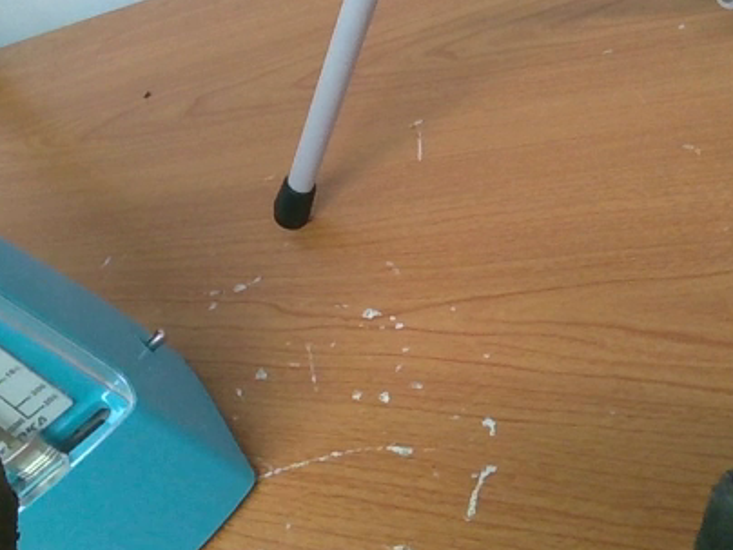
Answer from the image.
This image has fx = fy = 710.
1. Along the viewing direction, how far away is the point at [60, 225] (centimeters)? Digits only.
48.0
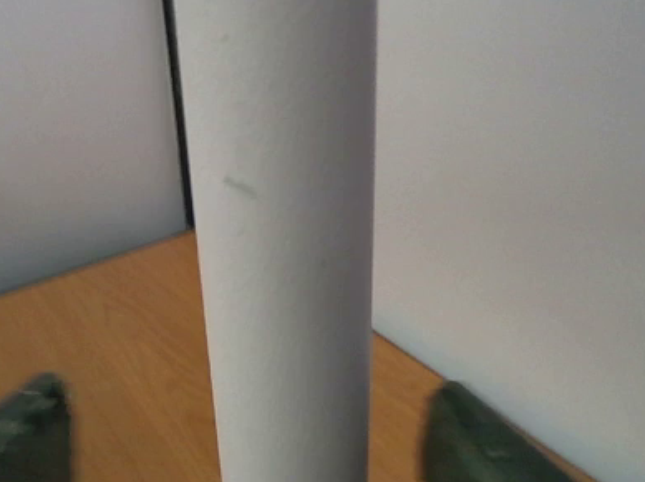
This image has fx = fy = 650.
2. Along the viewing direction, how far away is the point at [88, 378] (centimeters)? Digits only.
61.1
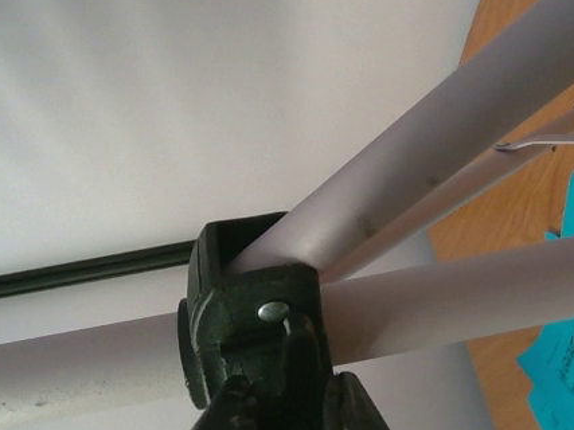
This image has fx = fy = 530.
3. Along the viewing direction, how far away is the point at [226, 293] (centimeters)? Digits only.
9.2
